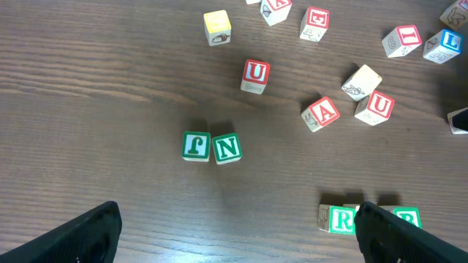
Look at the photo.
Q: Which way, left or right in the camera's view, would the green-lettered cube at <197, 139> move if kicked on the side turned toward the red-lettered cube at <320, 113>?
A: left
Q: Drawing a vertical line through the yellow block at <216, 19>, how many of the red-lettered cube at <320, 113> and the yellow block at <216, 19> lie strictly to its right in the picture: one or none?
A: one
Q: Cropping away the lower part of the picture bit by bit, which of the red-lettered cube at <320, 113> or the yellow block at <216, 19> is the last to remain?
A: the yellow block
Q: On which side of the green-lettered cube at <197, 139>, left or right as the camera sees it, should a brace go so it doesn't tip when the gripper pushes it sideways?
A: left
